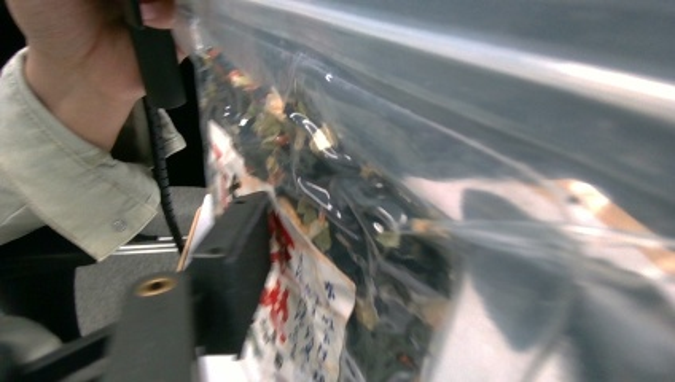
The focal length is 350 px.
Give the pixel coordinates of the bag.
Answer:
[358,239]

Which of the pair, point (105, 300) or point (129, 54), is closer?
point (129, 54)

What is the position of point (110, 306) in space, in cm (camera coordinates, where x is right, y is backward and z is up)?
(-73.8, -112.0, -37.8)

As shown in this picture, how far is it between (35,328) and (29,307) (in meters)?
0.034

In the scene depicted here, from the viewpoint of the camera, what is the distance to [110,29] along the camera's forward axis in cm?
20.7

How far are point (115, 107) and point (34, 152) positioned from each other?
63 millimetres

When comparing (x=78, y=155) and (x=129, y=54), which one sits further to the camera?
(x=78, y=155)

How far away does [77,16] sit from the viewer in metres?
0.190

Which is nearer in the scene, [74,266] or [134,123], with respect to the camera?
[134,123]

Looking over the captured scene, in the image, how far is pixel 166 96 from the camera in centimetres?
22.8

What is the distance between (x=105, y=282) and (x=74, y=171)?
116.0 cm

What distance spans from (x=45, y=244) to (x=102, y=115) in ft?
0.711

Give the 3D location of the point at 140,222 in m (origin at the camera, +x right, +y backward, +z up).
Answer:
(-0.170, -0.299, -0.027)

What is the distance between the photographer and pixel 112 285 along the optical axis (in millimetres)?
1179

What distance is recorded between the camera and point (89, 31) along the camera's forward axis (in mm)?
200

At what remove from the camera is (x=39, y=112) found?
0.753 ft

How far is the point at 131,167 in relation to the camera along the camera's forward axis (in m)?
0.285

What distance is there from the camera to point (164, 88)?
0.738 feet
